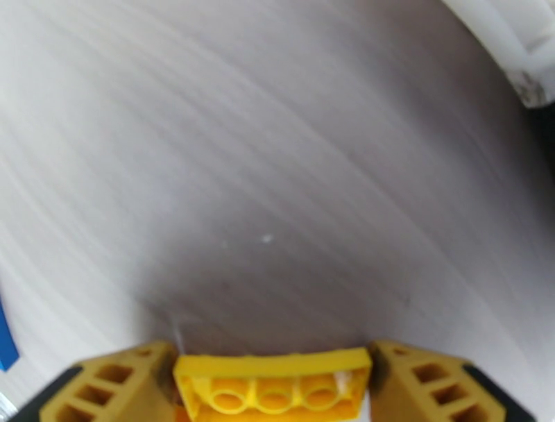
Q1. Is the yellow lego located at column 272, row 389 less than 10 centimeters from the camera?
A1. yes

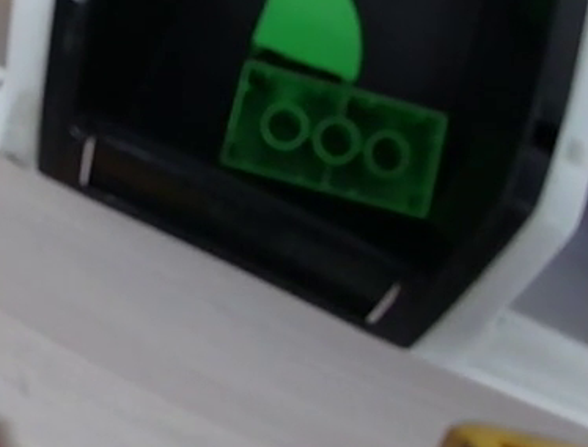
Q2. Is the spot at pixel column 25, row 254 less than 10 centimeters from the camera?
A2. no

